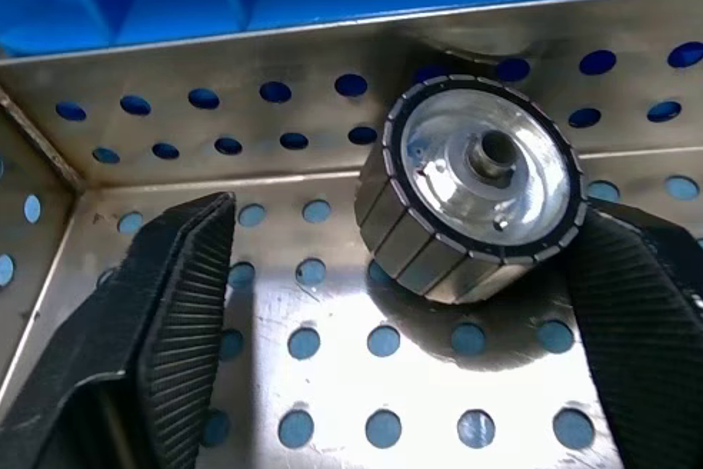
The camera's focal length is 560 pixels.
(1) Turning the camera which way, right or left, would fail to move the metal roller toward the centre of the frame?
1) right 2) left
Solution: 2)
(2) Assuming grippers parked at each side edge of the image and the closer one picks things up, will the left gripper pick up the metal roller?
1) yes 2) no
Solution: 2)
